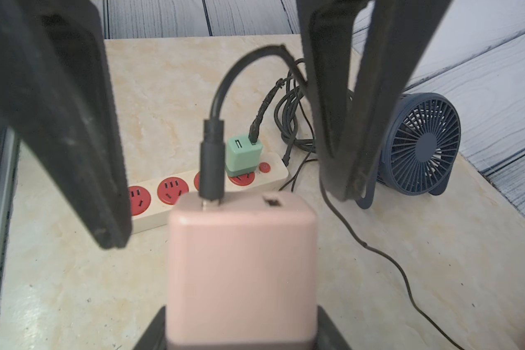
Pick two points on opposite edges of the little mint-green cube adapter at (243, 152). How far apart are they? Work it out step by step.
Actual span ~ 4.8 cm
Edges: (243, 174), (244, 135)
Span in the image = sqrt((244 - 243)**2 + (174 - 135)**2) = 39 px
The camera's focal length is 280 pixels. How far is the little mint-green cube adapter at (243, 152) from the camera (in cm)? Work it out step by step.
Distance from the camera = focal length * actual span / span in the image = 280 * 4.8 / 39 = 34.5 cm
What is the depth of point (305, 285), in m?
0.074
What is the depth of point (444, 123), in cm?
35.5
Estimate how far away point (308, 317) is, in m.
0.074
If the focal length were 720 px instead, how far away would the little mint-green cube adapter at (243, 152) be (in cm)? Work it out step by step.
Distance from the camera = focal length * actual span / span in the image = 720 * 4.8 / 39 = 88.6 cm
